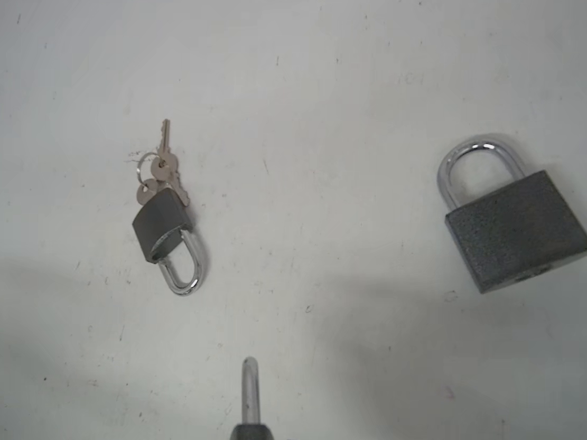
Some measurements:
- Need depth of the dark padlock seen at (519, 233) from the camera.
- Around 0.115 meters.
